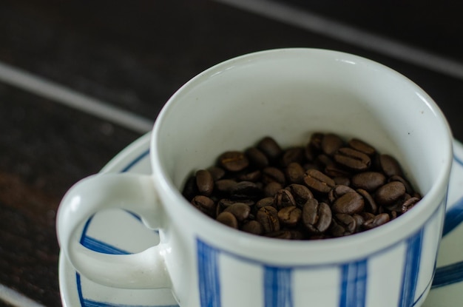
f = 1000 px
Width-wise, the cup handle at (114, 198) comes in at 1 in.
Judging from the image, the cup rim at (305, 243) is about 3 in long.
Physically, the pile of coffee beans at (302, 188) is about 3 in in length.
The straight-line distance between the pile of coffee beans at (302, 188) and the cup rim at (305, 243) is 2 in.
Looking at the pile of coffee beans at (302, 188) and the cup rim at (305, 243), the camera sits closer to the cup rim.
